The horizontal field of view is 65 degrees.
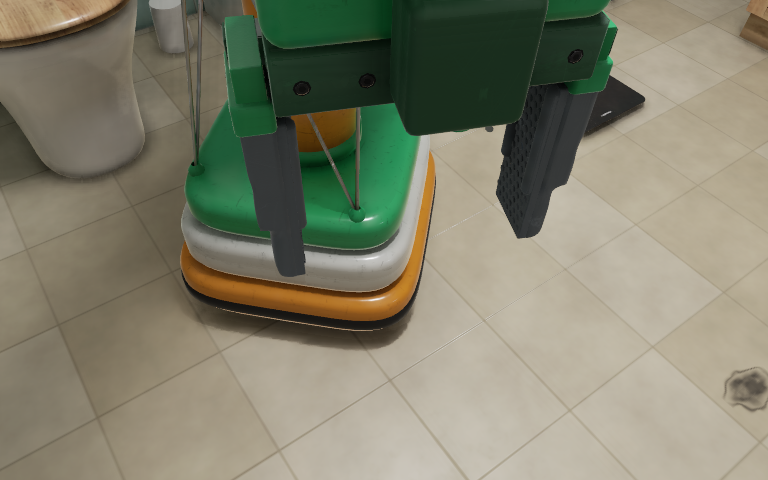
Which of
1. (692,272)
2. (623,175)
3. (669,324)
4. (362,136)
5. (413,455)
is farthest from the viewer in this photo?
(623,175)

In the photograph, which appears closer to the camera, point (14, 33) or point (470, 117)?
point (470, 117)

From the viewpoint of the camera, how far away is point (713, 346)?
117.5cm

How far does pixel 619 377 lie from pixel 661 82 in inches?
39.96

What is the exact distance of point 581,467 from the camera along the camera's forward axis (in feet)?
3.330

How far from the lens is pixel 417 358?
1.143 m

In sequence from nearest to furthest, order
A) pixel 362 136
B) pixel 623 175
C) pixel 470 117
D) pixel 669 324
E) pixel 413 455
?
pixel 470 117
pixel 413 455
pixel 362 136
pixel 669 324
pixel 623 175

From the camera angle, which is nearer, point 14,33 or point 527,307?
point 14,33

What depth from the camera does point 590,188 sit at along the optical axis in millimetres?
1457

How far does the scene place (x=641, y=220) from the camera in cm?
139.1

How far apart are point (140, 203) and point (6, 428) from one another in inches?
21.48

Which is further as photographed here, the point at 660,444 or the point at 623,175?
the point at 623,175

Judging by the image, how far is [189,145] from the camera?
1526mm

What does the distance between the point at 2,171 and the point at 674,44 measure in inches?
75.65

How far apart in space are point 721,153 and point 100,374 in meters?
1.525

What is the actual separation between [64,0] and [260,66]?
1.124m

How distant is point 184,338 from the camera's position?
3.806ft

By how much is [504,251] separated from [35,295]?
972 millimetres

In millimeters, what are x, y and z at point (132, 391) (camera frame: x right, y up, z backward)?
(-451, -271, -1086)

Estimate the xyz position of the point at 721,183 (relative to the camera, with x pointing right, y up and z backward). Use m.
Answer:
(0.823, 0.138, -1.479)

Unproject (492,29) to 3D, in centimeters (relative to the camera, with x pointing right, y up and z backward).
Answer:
(2.4, 4.7, -13.5)

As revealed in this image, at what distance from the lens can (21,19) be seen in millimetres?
1038

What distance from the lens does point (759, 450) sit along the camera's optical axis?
104.1 centimetres
